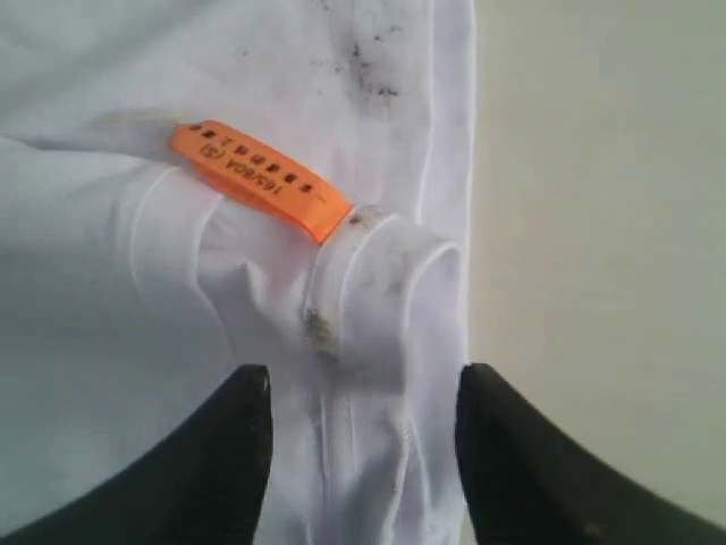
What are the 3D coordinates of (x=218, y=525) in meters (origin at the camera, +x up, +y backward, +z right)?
(-0.039, -0.080, -0.020)

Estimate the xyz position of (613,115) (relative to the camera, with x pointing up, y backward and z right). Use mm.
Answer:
(34, -142, 64)

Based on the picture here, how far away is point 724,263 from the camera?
13.9cm

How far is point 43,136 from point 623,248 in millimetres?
165

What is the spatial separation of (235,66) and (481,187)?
0.255 feet

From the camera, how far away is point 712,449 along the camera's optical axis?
0.473 feet

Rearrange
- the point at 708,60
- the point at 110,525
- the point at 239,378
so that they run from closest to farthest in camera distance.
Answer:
the point at 110,525 < the point at 239,378 < the point at 708,60

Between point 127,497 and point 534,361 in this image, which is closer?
point 127,497

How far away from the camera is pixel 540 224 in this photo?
0.149m

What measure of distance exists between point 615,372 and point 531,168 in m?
0.058

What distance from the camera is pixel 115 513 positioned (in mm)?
66

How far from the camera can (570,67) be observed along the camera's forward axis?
0.144m

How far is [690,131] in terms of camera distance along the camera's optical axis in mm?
138

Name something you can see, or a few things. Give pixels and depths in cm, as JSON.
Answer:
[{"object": "orange tag", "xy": [255, 181], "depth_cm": 14.3}]

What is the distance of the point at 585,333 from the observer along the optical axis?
0.148 metres

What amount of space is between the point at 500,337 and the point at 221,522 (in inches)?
3.71

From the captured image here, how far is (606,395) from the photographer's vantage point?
148mm

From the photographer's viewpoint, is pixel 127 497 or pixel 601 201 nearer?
pixel 127 497
